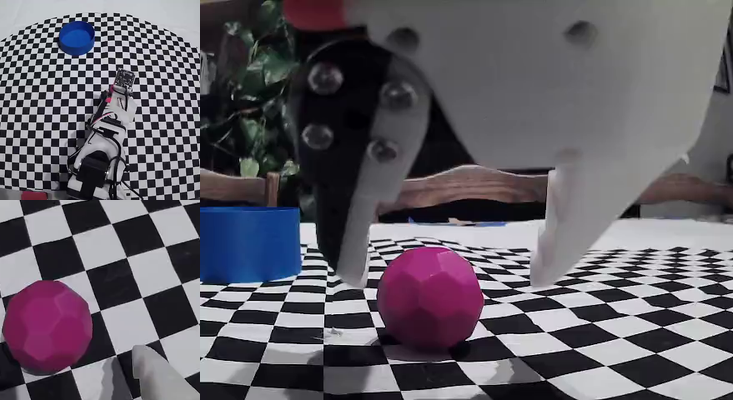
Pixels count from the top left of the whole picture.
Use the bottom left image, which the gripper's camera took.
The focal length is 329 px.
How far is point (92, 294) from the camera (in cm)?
14.4
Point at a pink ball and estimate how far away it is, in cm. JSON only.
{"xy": [47, 327], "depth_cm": 10.6}
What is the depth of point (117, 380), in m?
0.13
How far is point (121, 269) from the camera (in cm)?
14.9
